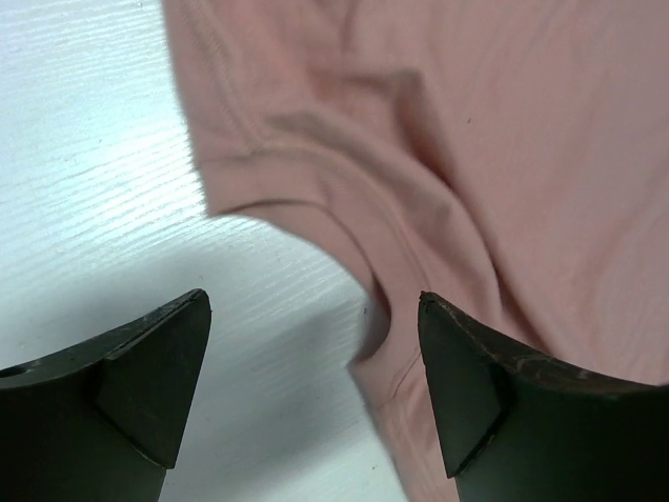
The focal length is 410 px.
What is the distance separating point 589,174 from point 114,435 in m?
0.290

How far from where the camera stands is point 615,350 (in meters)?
0.277

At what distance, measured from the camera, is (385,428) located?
217 millimetres

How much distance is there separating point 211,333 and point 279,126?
0.100 meters

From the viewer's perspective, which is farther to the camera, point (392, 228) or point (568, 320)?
point (568, 320)

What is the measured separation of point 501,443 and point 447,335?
0.120ft

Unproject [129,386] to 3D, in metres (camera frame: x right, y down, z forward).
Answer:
(-0.045, 0.030, 0.089)

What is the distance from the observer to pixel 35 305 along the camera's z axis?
0.539ft

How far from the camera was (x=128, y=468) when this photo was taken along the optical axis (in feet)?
0.293

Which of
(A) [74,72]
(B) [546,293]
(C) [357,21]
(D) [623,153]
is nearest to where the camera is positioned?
(A) [74,72]

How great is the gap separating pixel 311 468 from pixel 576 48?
292 mm

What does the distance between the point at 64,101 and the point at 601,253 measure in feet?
1.015

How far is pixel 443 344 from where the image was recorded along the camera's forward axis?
0.114m

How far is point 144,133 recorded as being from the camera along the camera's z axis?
17.6 centimetres

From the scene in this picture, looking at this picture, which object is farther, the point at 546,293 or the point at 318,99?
the point at 546,293

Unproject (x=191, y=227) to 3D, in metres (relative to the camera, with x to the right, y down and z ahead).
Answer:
(-0.064, -0.010, 0.184)

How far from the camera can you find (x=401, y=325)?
0.695ft

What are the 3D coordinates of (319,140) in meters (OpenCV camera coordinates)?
(-0.007, -0.052, 0.195)

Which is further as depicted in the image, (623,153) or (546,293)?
(623,153)

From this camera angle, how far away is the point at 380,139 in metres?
0.209

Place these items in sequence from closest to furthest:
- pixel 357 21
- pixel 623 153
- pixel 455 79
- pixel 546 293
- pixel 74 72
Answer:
1. pixel 74 72
2. pixel 357 21
3. pixel 455 79
4. pixel 546 293
5. pixel 623 153

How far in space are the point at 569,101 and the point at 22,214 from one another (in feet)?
0.979

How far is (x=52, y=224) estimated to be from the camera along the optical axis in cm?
16.6
